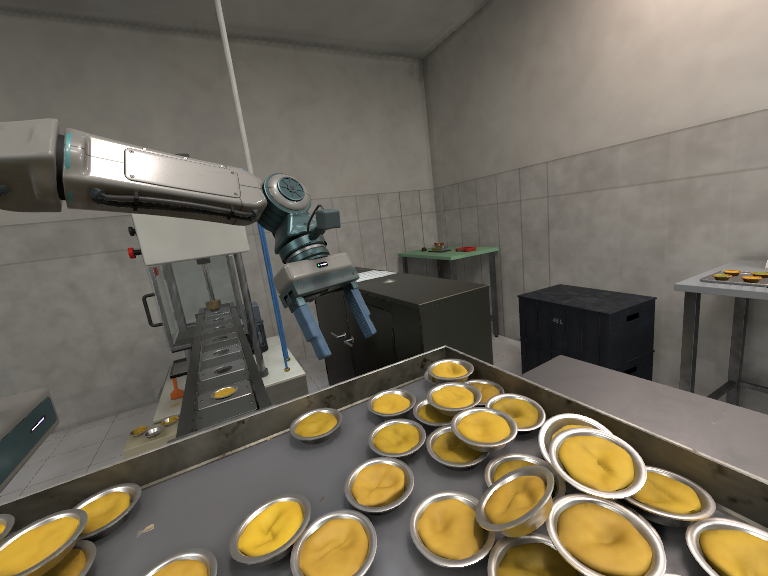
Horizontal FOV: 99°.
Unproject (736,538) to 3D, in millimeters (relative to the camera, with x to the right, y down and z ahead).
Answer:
(232, 165, 219)

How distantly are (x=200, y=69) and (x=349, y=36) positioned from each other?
4.110 ft

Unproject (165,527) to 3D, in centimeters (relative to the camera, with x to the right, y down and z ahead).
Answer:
(-19.8, 21.7, 30.0)

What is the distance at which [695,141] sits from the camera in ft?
5.595

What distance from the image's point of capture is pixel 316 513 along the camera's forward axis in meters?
0.295

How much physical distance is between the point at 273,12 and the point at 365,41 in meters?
0.862

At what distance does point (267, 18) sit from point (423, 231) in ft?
7.423

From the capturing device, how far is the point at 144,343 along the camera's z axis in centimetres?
263.2

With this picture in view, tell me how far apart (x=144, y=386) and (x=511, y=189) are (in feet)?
11.143

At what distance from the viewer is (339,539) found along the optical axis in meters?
0.258

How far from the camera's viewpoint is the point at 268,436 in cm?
41.3

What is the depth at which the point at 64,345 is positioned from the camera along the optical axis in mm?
2410

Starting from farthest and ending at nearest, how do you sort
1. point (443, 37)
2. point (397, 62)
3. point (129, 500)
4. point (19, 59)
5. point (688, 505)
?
point (397, 62), point (443, 37), point (19, 59), point (129, 500), point (688, 505)

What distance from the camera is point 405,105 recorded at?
342.0cm

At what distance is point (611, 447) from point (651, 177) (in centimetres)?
225.1

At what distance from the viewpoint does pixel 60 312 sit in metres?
2.378

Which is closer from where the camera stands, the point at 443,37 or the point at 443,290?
the point at 443,290

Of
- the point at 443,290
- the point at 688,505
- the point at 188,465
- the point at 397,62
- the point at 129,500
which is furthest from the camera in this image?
the point at 397,62

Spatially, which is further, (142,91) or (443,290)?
(142,91)

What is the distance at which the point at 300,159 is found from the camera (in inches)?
118.51

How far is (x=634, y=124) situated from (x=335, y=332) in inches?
84.04

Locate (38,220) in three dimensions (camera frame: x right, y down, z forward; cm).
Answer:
(-236.4, -46.2, 227.2)

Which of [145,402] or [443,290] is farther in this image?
[145,402]
